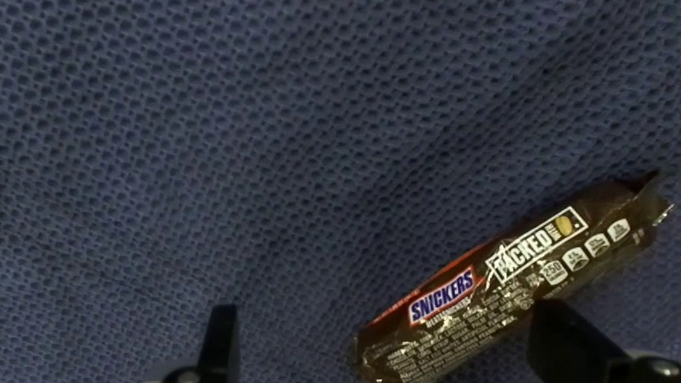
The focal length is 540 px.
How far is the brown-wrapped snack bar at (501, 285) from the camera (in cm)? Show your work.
Real span ≈ 12.8 cm
Edge pixels: (362, 378), (654, 186)
Apparent span = √((654 - 362)² + (378 - 186)²) = 349 px
Distance = focal length × real span / apparent span = 540 × 12.8 / 349 = 19.8 cm
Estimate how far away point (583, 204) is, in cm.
19.8
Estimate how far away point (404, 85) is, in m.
0.193
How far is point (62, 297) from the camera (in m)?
0.230
